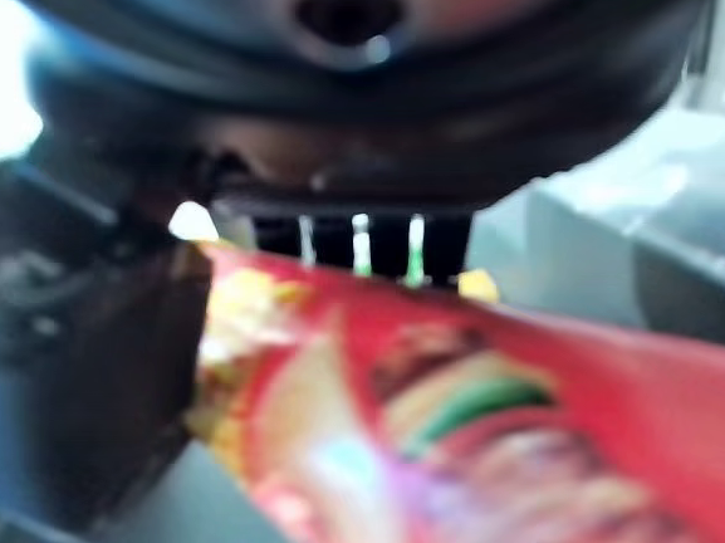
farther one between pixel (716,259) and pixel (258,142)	Pixel (716,259)
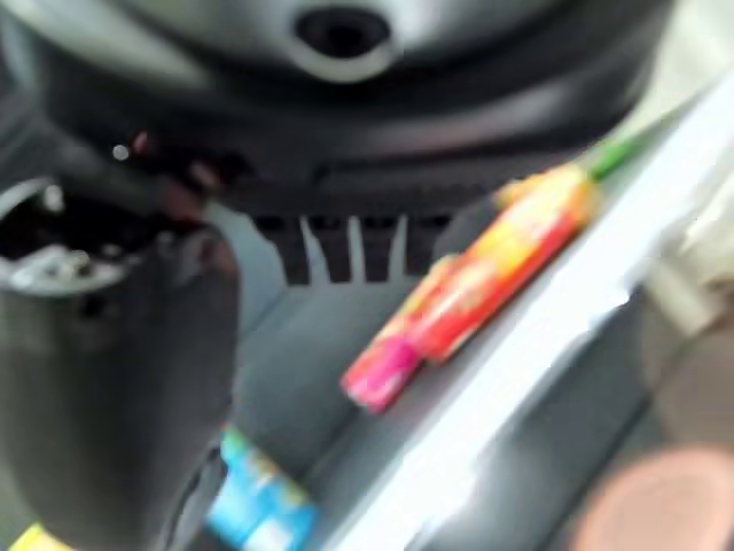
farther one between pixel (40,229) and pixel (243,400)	Pixel (243,400)
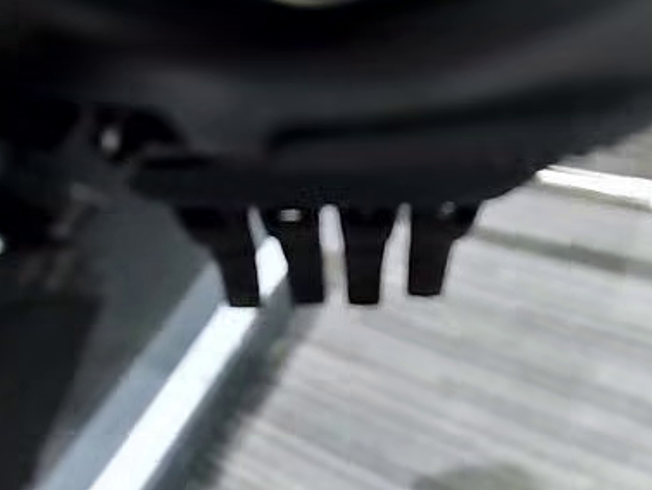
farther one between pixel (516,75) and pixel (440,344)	Pixel (440,344)
